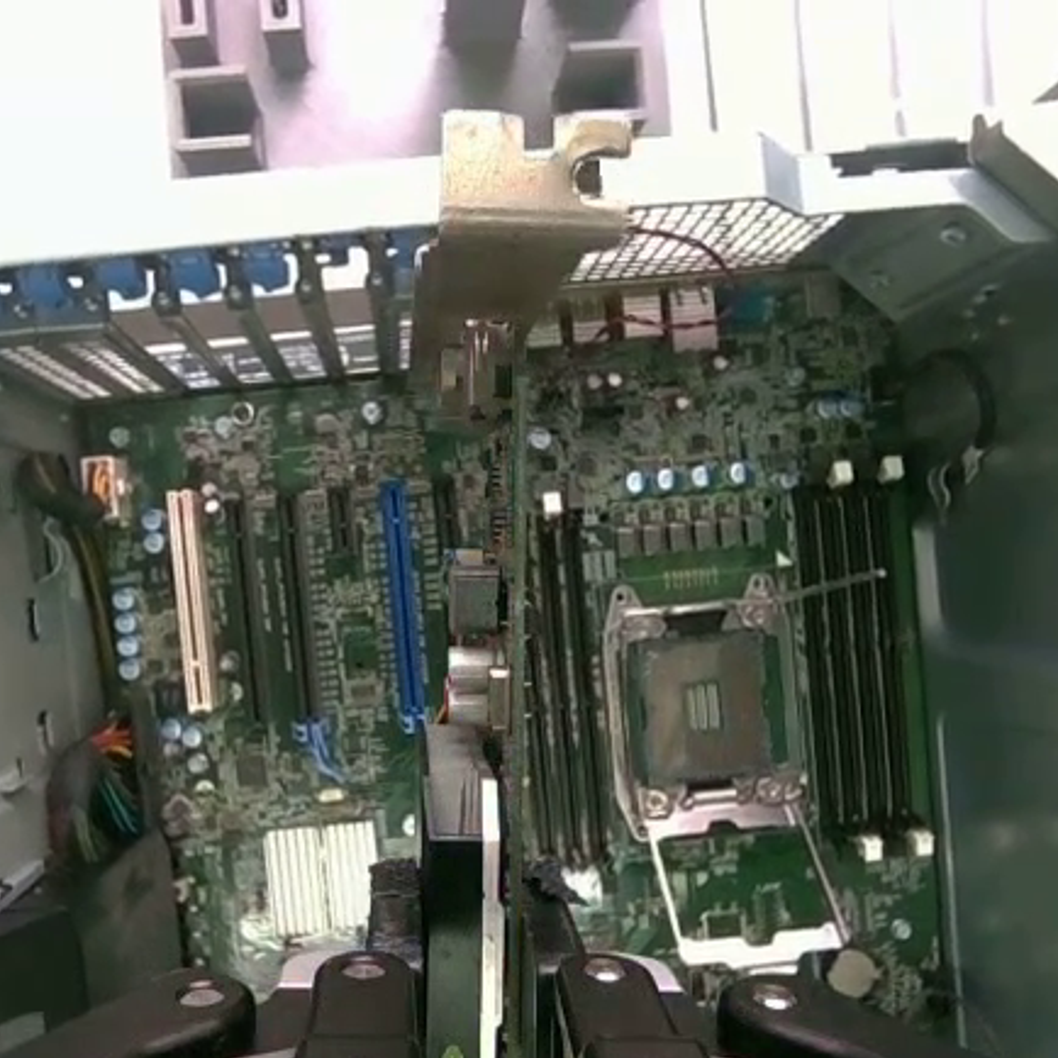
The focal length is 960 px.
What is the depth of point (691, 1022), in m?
0.111
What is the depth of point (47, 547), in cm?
33.9
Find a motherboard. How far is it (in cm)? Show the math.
Location: (681, 513)
Edge pixels: (141, 745), (916, 637)
Size in pixels = √((916 - 141)² + (745 - 637)²) = 782 px
Physical size ≈ 31.1 cm
Depth = focal length · physical size / size in pixels = 960 · 31.1 / 782 = 38.2 cm
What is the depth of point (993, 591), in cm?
33.7
